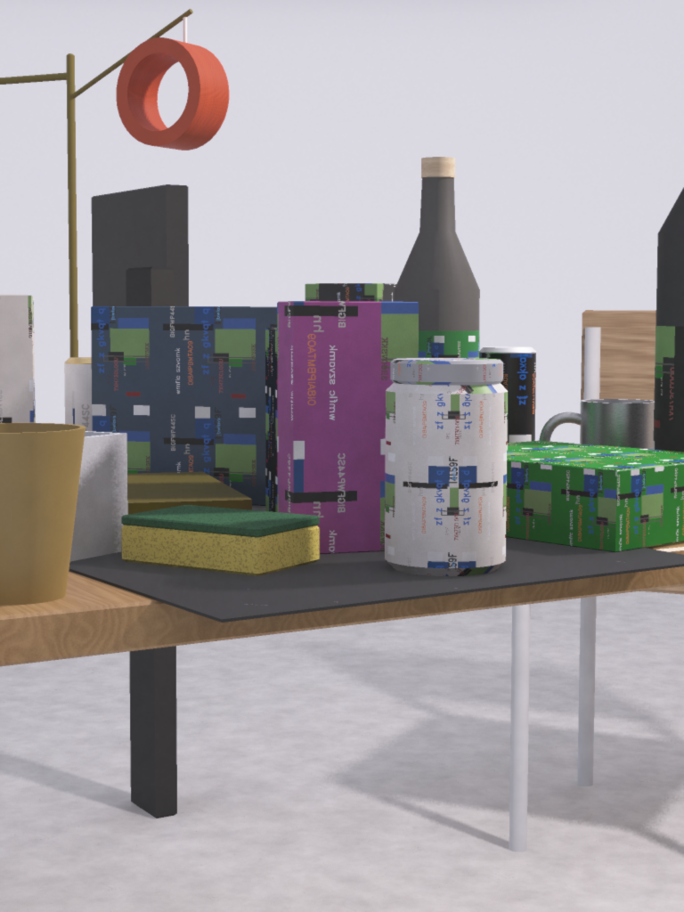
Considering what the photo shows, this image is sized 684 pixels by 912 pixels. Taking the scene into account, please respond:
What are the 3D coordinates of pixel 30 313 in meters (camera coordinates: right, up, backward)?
(-0.268, 0.123, -1.353)

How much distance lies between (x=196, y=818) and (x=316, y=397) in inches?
67.46

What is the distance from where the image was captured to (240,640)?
4.053 metres

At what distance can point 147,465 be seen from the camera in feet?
4.467

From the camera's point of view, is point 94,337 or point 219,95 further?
point 219,95

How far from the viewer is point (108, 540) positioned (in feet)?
3.488

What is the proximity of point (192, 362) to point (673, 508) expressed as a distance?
0.442m

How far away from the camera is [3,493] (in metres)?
0.873

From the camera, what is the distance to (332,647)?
3.980 meters

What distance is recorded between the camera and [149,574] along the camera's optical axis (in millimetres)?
984

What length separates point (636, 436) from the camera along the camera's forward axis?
4.505ft

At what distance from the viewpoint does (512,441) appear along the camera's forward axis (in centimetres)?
143.7

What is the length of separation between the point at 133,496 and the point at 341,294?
39.5cm

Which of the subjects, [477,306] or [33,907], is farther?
[33,907]

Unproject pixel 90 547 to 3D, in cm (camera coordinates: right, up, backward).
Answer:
(-16.8, -6.1, -104.8)

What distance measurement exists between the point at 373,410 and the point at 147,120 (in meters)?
0.636

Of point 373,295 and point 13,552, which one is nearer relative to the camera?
point 13,552
